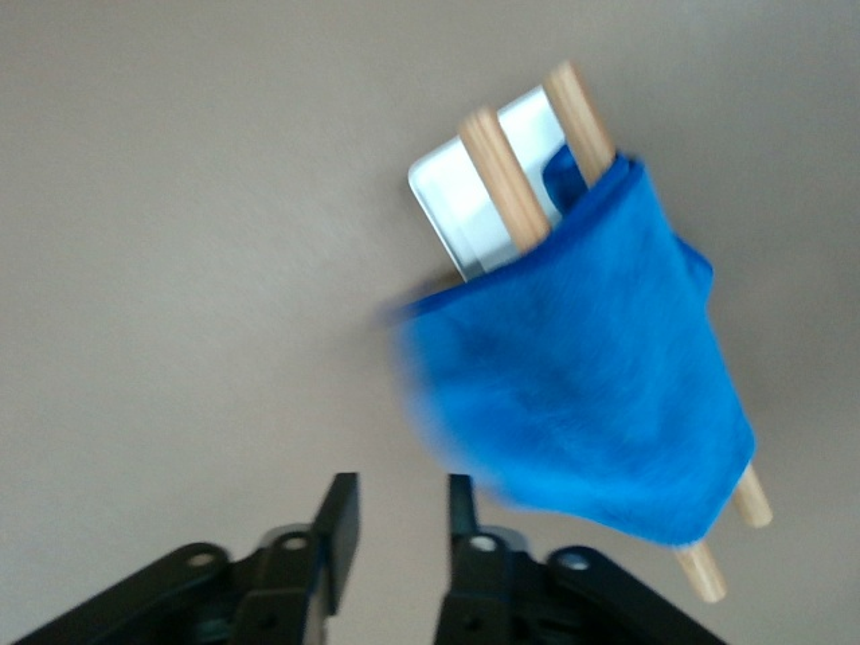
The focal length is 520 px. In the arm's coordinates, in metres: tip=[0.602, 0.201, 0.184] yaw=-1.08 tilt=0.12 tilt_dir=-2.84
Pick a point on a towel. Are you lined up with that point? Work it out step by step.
Towel: pixel (569, 379)
Going straight down, the gripper lands at: (425, 363)
Gap right in the image ≈ 0.063 m
Gap up in the image ≈ 0.032 m, ignoring height (the point only appears below the landing spot because of the viewpoint)
Image right, in the arm's axes = (cos(yaw), sin(yaw)) = (cos(-1.08), sin(-1.08)) = (0.471, -0.882)
Image up, in the arm's axes = (-sin(yaw), cos(yaw)) = (0.882, 0.471)
Move = gap right × image right + gap up × image up = 0.063 × (0.471, -0.882) + 0.032 × (0.882, 0.471) = (0.058, -0.040) m
New position = tip + move = (0.602, 0.201) + (0.058, -0.040) = (0.660, 0.161) m
Length of the move = √(0.058² + (-0.040)²) = 0.070 m
Lined up (within 0.02 m)? 0.070 ≥ 0.02, so no
